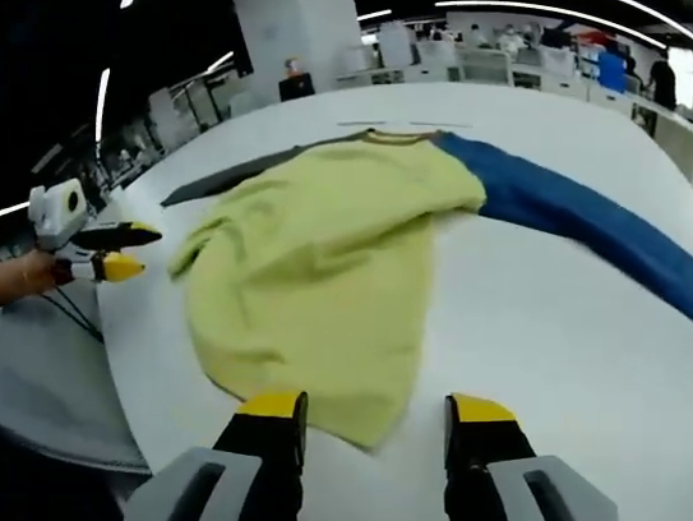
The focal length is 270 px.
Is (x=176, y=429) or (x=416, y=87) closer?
(x=176, y=429)

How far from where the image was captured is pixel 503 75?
1456 mm

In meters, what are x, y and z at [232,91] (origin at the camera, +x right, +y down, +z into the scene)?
(-2.369, -3.418, 4.359)

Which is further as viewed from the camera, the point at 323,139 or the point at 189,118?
the point at 189,118

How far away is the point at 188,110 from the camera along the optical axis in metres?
4.316

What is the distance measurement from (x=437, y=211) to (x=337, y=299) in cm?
11.1

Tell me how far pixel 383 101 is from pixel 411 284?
2.197ft

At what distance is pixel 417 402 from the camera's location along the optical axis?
113 millimetres

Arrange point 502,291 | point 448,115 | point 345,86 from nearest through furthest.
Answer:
point 502,291
point 448,115
point 345,86

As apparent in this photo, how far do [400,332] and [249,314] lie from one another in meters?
0.109

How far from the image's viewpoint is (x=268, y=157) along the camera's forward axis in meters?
0.456

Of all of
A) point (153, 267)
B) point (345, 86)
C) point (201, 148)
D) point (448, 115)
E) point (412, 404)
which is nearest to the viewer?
point (412, 404)

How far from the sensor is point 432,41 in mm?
1692

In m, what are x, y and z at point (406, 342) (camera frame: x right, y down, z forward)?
(0.032, 0.044, 0.139)

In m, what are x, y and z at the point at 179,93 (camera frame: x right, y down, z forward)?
(-3.530, -3.435, 4.011)

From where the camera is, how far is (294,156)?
1.371 feet

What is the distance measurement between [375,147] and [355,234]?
0.645ft

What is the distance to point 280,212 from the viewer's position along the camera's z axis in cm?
27.9

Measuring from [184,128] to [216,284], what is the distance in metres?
6.044

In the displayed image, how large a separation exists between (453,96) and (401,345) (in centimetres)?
70.4

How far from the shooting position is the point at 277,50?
2.343 m

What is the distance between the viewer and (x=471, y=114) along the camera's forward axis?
0.432m

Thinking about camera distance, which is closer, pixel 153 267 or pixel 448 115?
pixel 153 267
